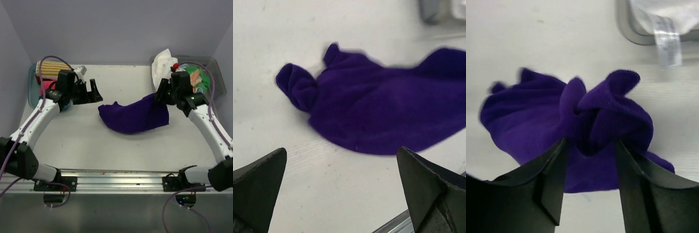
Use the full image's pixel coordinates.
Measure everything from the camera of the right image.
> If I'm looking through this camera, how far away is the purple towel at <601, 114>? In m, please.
About 0.139m
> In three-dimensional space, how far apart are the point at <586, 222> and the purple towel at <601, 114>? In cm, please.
About 33.5cm
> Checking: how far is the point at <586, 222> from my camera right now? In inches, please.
About 15.4in
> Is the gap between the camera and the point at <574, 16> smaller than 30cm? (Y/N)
N
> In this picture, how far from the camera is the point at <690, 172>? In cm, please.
About 31.3cm
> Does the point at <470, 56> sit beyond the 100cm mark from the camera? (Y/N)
N
